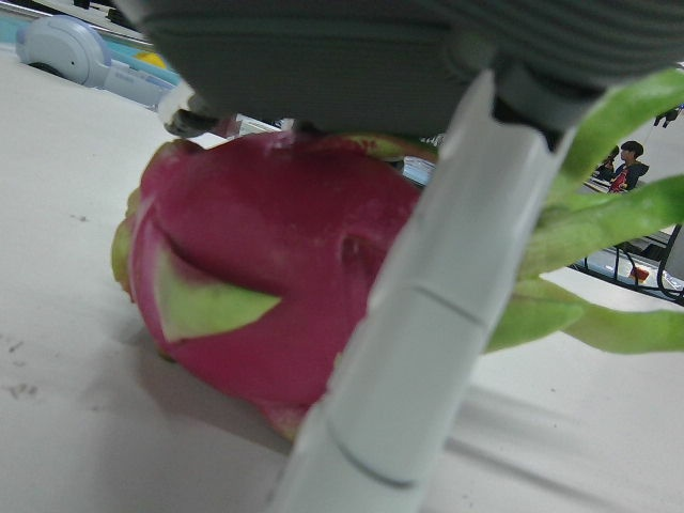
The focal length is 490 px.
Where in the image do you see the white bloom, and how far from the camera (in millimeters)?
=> I can't find the white bloom in this picture.
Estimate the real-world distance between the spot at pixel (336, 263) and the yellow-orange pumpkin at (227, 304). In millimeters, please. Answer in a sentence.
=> I can't see the yellow-orange pumpkin here.
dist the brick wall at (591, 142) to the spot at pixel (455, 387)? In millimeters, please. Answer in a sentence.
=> I'd need a view that shows the brick wall, and this one doesn't.
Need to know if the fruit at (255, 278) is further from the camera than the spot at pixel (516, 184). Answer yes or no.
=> Yes.
